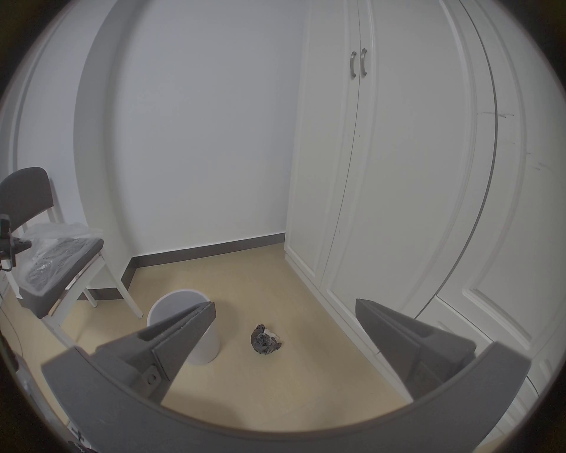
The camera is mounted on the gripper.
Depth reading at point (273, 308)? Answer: Approximately 71.3 centimeters.
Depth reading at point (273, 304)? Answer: Approximately 73.1 centimeters.
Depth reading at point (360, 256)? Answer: Approximately 49.0 centimeters.
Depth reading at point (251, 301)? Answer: Approximately 73.5 centimeters.
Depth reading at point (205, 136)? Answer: Approximately 70.6 centimeters.
